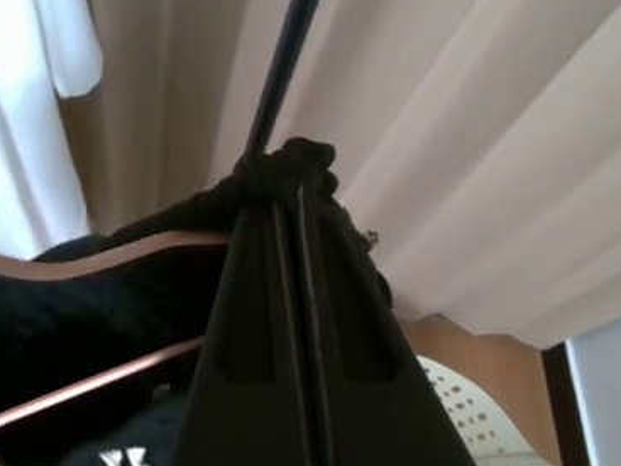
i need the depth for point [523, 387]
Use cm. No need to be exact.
~150cm
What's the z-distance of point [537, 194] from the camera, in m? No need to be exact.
~0.94m
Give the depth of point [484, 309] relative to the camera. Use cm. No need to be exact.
~142cm
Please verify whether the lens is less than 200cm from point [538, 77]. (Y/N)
Y
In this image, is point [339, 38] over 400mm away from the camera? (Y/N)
Y
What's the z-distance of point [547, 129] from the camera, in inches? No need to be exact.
~31in
